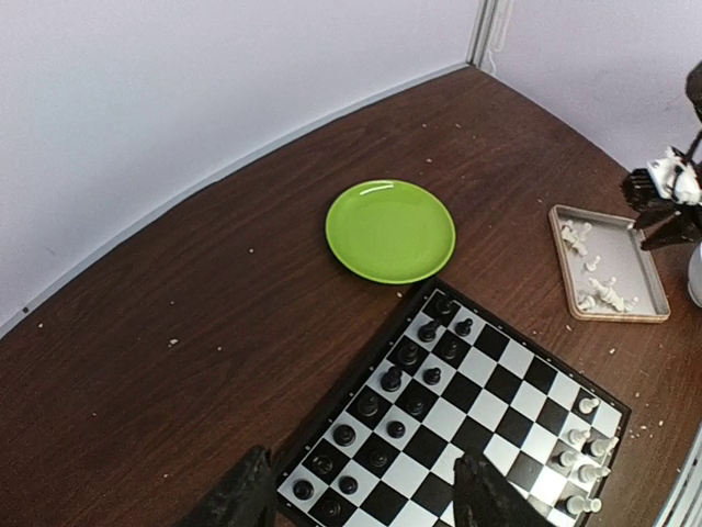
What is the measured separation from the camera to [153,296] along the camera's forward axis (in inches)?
15.08

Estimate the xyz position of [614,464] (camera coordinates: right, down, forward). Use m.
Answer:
(0.277, 0.207, 0.301)

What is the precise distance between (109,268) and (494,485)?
484mm

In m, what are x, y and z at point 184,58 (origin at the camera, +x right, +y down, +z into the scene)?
(-0.207, -0.254, 0.351)

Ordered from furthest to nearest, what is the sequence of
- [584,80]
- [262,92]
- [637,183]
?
[584,80]
[262,92]
[637,183]

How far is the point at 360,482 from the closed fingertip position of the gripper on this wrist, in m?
0.230

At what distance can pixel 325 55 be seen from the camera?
48.5 centimetres

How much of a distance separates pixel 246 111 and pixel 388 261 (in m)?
0.291

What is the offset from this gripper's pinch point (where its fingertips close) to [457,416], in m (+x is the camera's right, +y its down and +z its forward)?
(0.089, 0.078, 0.224)

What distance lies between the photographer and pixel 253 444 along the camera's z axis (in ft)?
1.022

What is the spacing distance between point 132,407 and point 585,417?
1.540ft

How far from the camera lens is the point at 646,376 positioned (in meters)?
0.352

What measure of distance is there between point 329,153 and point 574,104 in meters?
0.521

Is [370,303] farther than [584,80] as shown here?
No

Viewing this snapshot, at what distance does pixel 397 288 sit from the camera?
0.403 metres

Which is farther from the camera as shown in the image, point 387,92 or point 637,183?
point 387,92

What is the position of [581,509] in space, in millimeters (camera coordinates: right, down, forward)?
(208, 221, 256)

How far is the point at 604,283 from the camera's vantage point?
40.9 cm

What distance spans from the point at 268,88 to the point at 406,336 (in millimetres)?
380

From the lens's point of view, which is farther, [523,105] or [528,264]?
[523,105]

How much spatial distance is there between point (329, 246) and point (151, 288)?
0.219m

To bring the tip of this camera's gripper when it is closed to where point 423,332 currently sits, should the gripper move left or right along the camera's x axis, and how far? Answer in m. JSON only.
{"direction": "right", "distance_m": 0.060}

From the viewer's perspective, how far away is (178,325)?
1.205 feet

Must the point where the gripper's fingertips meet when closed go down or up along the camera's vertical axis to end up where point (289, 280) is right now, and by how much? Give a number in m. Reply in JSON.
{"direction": "up", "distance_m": 0.046}

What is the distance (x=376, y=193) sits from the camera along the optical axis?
456 millimetres

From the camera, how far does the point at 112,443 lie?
0.295 meters

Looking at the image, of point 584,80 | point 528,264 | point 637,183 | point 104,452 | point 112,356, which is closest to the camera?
point 637,183
